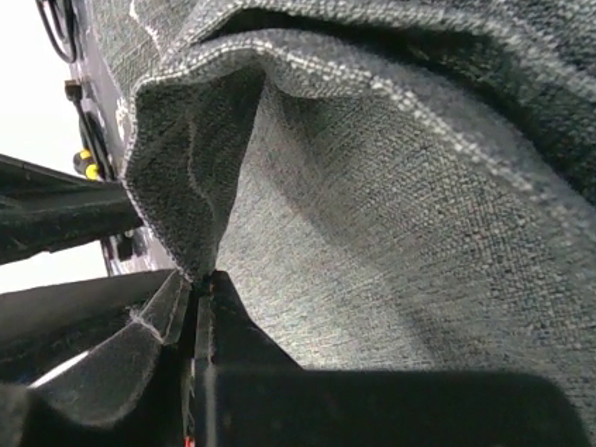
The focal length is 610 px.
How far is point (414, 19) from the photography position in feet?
0.317

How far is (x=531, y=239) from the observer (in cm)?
9.8

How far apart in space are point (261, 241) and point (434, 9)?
0.127 m

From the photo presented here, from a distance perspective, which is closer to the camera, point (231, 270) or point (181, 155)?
point (181, 155)

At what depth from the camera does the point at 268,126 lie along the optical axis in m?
0.171

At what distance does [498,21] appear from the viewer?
3.52 inches

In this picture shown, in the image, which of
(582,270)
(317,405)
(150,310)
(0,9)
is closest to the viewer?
(317,405)

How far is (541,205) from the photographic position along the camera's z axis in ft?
0.287

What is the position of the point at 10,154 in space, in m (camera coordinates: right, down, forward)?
(-0.322, -0.077, 0.649)

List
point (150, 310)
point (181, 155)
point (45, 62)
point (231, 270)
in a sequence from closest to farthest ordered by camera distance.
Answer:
point (150, 310) < point (181, 155) < point (231, 270) < point (45, 62)

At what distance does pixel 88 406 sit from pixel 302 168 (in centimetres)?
10.5

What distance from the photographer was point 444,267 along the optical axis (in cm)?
12.2

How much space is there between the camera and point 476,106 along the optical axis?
0.096 meters

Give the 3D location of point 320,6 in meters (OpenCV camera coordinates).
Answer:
(0.004, -0.038, 0.106)

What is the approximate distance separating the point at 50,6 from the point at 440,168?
1.846ft

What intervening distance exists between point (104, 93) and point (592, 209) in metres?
0.425

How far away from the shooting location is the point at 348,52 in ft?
0.340

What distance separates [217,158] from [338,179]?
0.029 metres

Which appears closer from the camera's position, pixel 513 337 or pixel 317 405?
pixel 317 405

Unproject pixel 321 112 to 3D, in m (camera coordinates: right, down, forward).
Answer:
(0.005, -0.026, 0.142)

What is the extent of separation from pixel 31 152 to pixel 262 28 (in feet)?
2.020

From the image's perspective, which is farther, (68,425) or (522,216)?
(522,216)

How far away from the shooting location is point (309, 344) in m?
0.203
